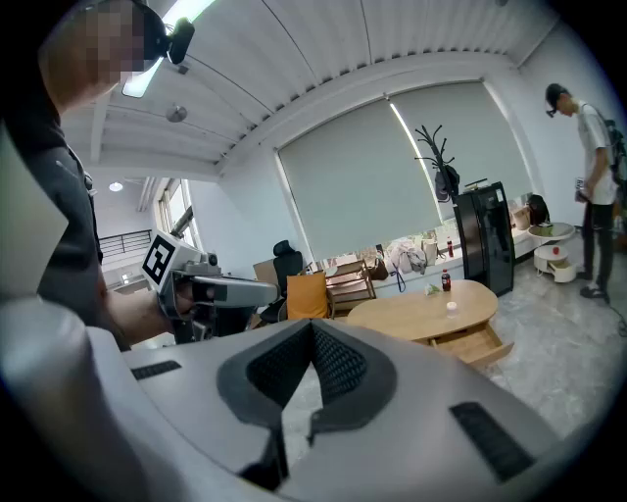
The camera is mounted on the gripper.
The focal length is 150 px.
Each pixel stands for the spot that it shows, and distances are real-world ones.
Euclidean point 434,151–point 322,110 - 4.9 ft
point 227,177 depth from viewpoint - 7.4 ft
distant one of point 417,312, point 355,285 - Point 355,285
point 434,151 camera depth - 3.2 ft
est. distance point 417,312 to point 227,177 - 10.2 ft
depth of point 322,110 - 5.1 ft
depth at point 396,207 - 5.4 ft
